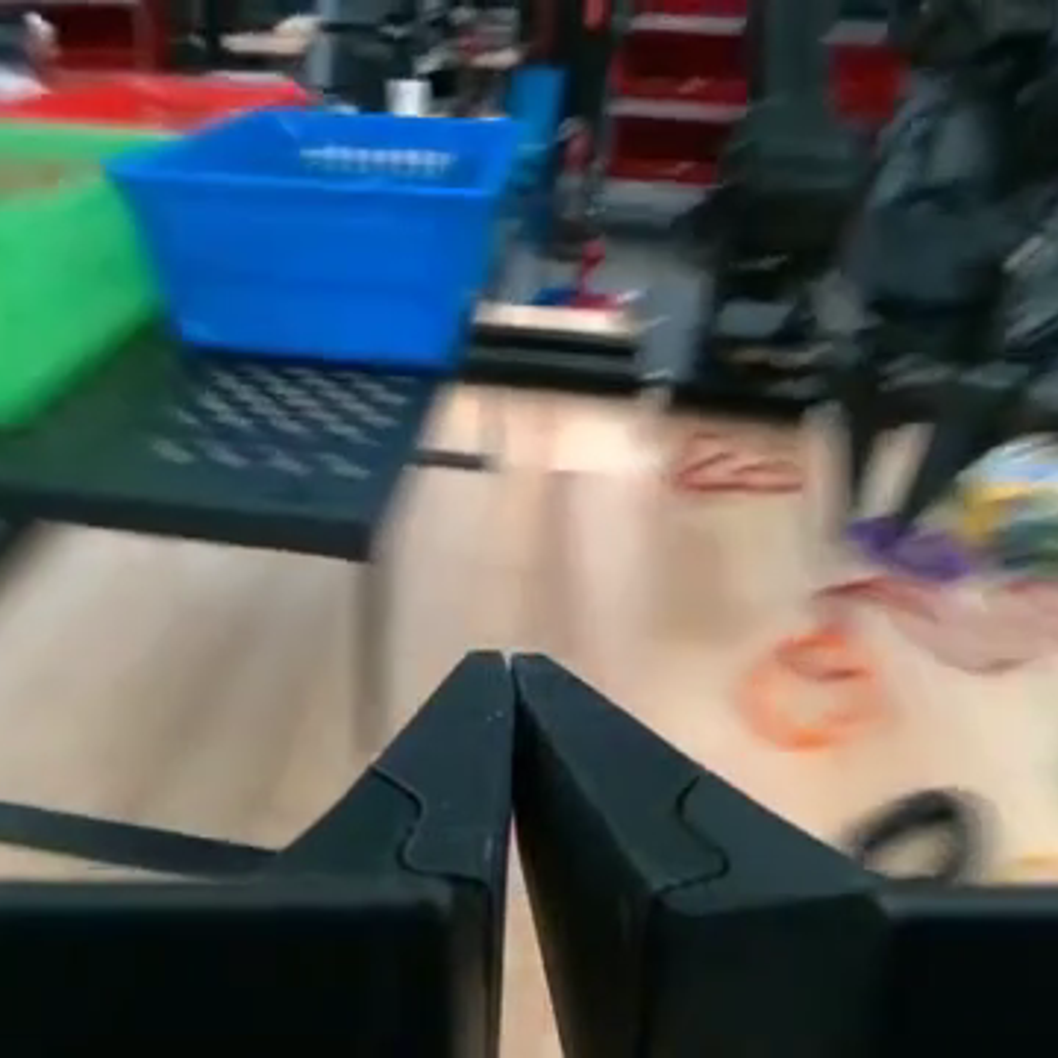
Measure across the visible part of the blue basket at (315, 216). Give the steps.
Actual size ≈ 10.1 cm
Opposite edges: (142, 230), (488, 246)
Apparent size = √((488 − 142)² + (246 − 230)²) = 346 px
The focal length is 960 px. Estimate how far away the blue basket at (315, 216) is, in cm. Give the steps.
Distance from the camera = focal length × actual size ÷ apparent size = 960 × 10.1 ÷ 346 = 28.0 cm
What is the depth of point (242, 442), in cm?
25.3
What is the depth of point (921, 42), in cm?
41.2
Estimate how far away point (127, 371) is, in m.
0.29
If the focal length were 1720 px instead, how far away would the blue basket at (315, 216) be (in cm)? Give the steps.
Distance from the camera = focal length × actual size ÷ apparent size = 1720 × 10.1 ÷ 346 = 50.2 cm
